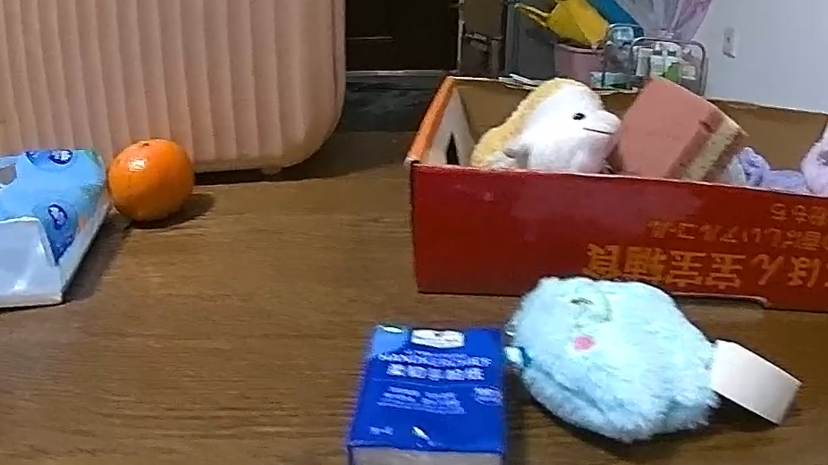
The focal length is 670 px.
Operator: The red cardboard box at (683, 263) won't move. To reach it, does the pink ribbed case at (164, 21) go up or down in the image?
1) down
2) up
Robot: 1)
Operator: Versus the light blue plush, is the blue tissue pack further right or further left in the image?
1) right
2) left
Robot: 2)
Operator: From the camera's view, to reach the blue tissue pack, which way must the pink ribbed case at (164, 21) travel horizontally?
1) left
2) right
Robot: 2)
